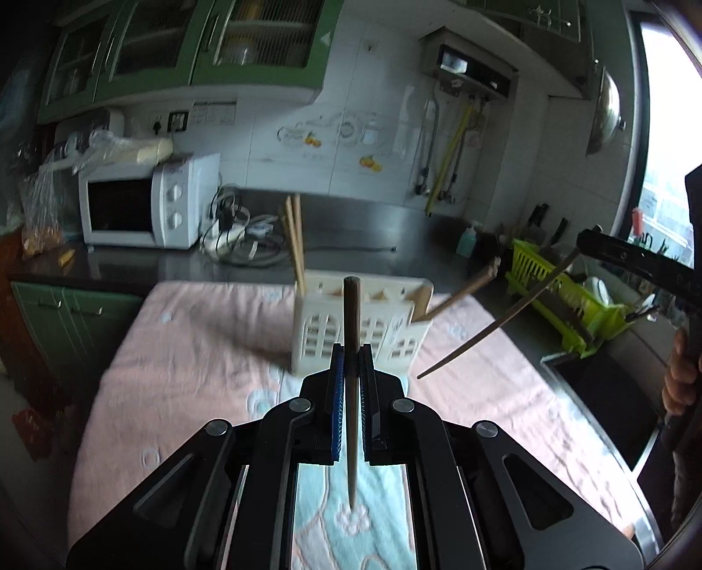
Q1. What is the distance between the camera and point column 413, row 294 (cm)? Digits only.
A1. 39.6

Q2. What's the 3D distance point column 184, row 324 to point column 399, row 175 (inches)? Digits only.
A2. 37.9

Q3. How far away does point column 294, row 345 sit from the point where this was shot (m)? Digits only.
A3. 0.344

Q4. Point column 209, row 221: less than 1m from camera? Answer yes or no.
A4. Yes

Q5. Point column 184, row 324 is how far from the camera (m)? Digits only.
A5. 0.396

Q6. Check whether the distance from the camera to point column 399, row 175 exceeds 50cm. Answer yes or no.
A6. Yes

